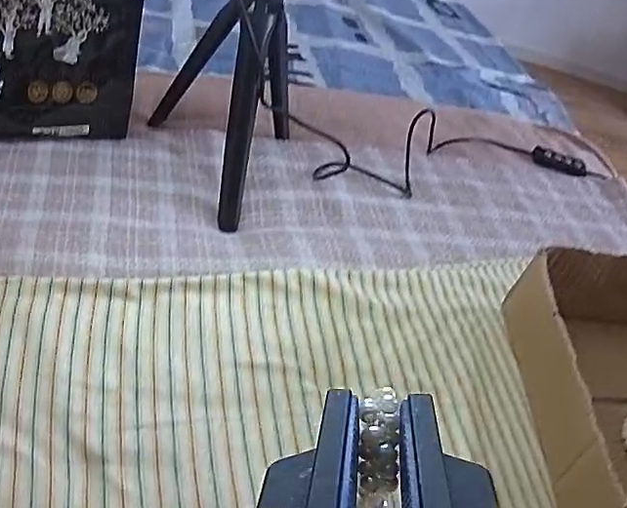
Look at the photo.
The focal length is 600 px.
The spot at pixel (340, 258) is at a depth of 42.5 cm.
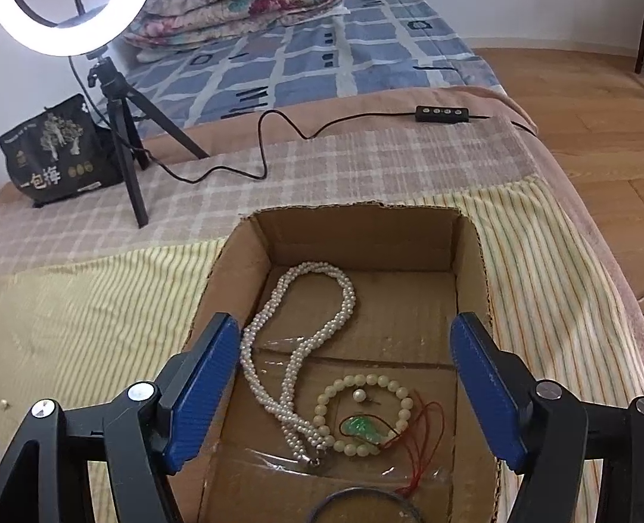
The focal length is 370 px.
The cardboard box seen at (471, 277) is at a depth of 22.0 cm.
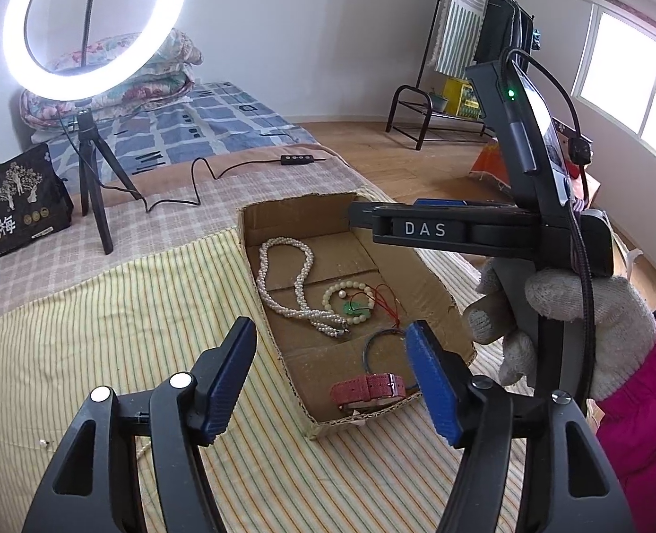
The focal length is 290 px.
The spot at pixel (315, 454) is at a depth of 20.7 cm.
